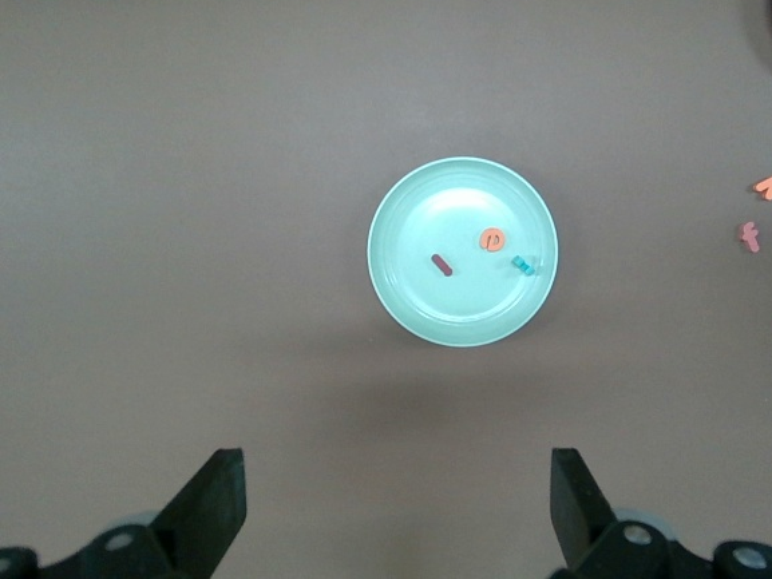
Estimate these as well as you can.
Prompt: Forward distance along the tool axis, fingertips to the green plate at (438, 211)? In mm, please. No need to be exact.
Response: 395 mm

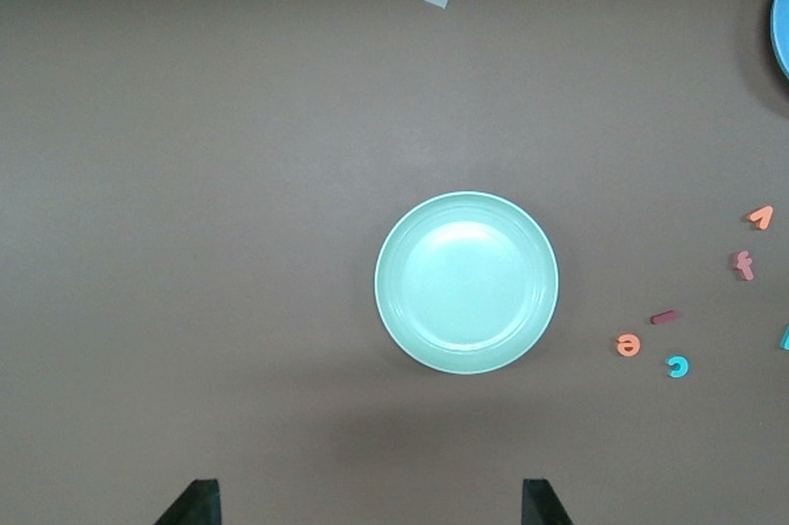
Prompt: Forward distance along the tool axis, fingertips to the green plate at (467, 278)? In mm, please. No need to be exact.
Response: 409 mm

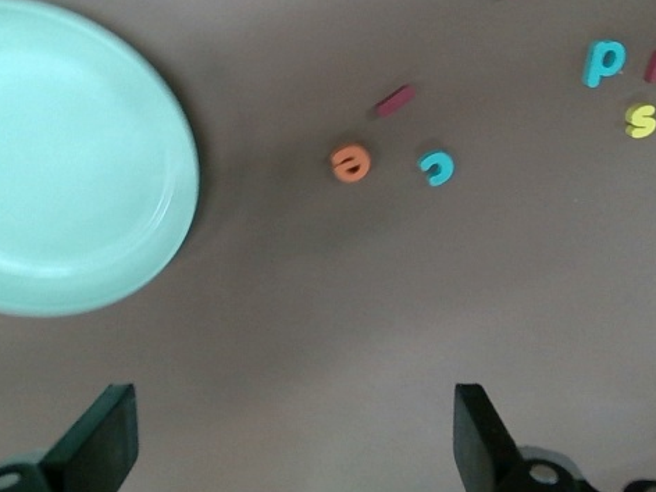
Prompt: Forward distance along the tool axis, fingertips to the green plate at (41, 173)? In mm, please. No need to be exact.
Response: 176 mm

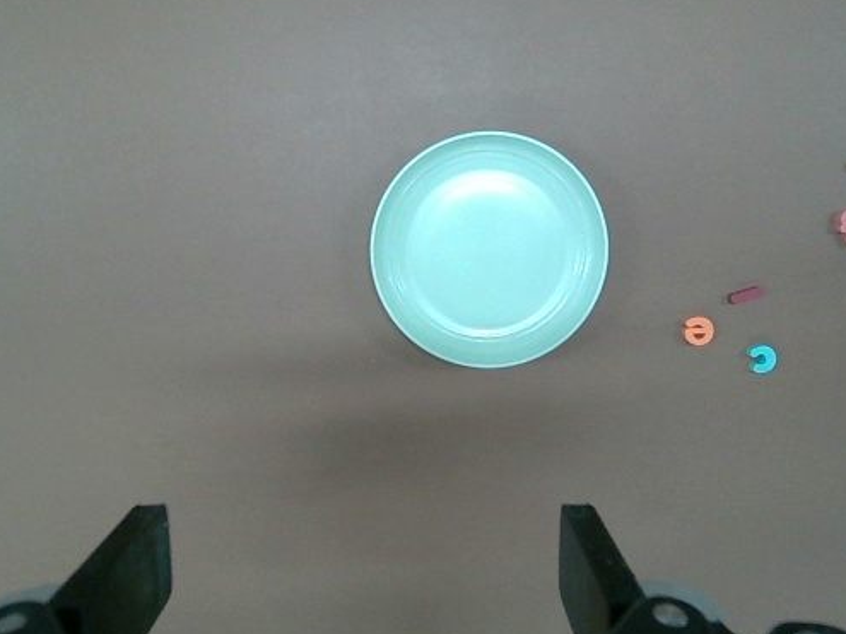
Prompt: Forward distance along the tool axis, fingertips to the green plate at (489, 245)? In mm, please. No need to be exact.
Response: 409 mm

